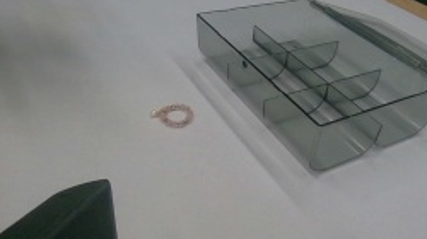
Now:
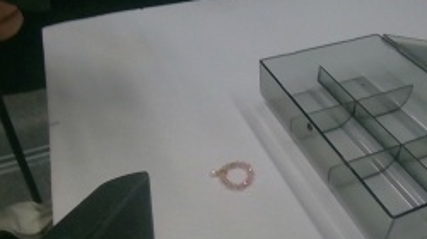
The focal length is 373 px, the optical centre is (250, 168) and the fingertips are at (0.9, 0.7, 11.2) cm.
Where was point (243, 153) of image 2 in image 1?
[183, 98]
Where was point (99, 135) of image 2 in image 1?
[35, 84]
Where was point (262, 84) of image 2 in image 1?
[199, 36]
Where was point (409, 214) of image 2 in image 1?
[334, 123]
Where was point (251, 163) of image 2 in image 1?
[191, 105]
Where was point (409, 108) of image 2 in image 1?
[335, 63]
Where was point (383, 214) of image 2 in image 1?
[310, 123]
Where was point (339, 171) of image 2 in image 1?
[274, 103]
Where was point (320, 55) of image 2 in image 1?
[254, 13]
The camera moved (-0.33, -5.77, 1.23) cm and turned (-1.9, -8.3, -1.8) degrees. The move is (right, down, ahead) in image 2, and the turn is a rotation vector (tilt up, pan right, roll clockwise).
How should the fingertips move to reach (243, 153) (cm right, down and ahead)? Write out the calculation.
Match in image 1: (183, 98)
Lens distortion: small
Without the rotation = (183, 98) rotated by (1.9, 8.3, 1.8) degrees = (240, 85)
Parallax in y = 85 - 153 = -68 px
Pixels from centre = 85 - 168 = -83 px
Depth = (focal length * move down - pixels from centre * move ahead) / parallax = (373 * (-5.77) - (-83) * 1.23) / (-68) = (-2152.21 - (-102.09)) / (-68) = -2050.12 / (-68) = 30.1 cm
Right of the camera = (x - centre x) * depth / focal length = (243 - 250) * 30.1 / 373 = -0.6 cm
Down from the camera = (y - centre y) * depth / focal length = (153 - 168) * 30.1 / 373 = -1.2 cm
Offset = (right, down, depth) - fingertips = (-0.6, -1.2, 30.1) - (0.9, 0.7, 11.2) = (-1.5, -1.9, 18.9) cm
If I closed now, would that point be between the fingertips? no
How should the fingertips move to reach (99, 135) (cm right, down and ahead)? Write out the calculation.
Match in image 1: (35, 84)
Lens distortion: small
Without the rotation = (35, 84) rotated by (1.9, 8.3, 1.8) degrees = (103, 72)
Parallax in y = 72 - 135 = -63 px
Pixels from centre = 72 - 168 = -96 px
Depth = (focal length * move down - pixels from centre * move ahead) / parallax = (373 * (-5.77) - (-96) * 1.23) / (-63) = (-2152.21 - (-118.08)) / (-63) = -2034.13 / (-63) = 32.3 cm
Right of the camera = (x - centre x) * depth / focal length = (99 - 250) * 32.3 / 373 = -13.1 cm
Down from the camera = (y - centre y) * depth / focal length = (135 - 168) * 32.3 / 373 = -2.9 cm
Offset = (right, down, depth) - fingertips = (-13.1, -2.9, 32.3) - (0.9, 0.7, 11.2) = (-14.0, -3.6, 21.1) cm
If I closed now, would that point be between the fingertips? no
